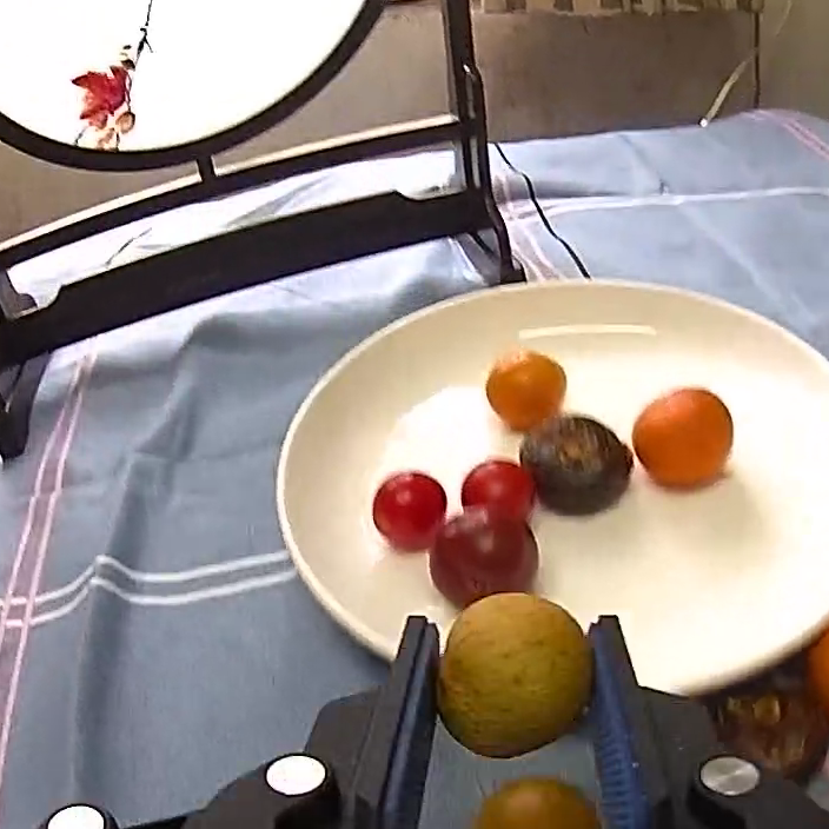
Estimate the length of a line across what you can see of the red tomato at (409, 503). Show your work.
True size ~ 3.1 cm
Endpoints: (409, 472), (409, 551)
Size in the image = 551 - 472 = 79 px
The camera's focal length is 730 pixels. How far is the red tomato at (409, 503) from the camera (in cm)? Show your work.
Depth = focal length * true size / size in the image = 730 * 3.1 / 79 = 28.6 cm
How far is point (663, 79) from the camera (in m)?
1.09
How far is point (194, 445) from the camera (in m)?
0.36
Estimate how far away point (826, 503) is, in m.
0.28
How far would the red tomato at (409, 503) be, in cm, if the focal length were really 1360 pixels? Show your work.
Depth = focal length * true size / size in the image = 1360 * 3.1 / 79 = 53.4 cm
